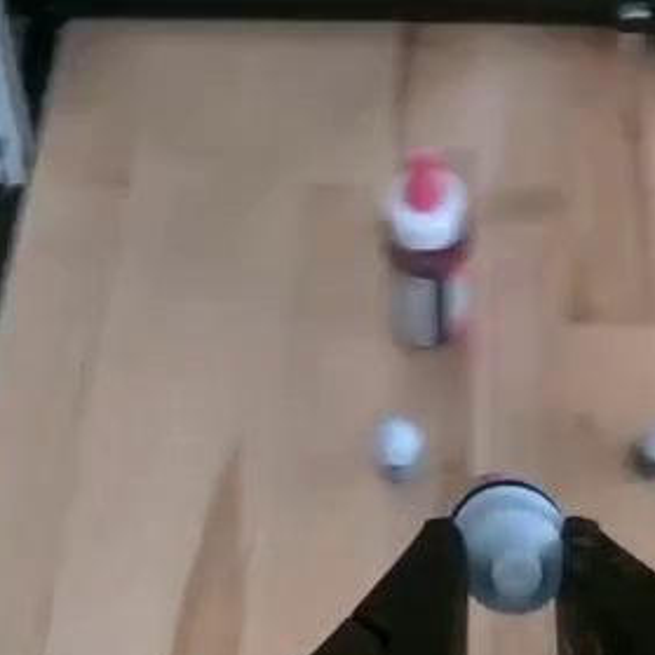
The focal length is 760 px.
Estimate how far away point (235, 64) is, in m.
0.400
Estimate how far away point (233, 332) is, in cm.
35.1
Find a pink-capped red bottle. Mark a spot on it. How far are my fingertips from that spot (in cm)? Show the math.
Where the fingertips would meet: at (515, 547), depth ≈ 10.9 cm
Pink-capped red bottle: at (426, 210), depth ≈ 26.1 cm
Ahead = object depth - fingertip depth = 26.1 - 10.9 = 15.2 cm
Right of the fingertips ≈ -1.6 cm
Down from the fingertips ≈ -9.0 cm
Straight-line distance = √(ahead² + right² + down²) = √(15.2² + (-1.6)² + (-9.0)²) = 17.7 cm
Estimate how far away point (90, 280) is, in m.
0.360
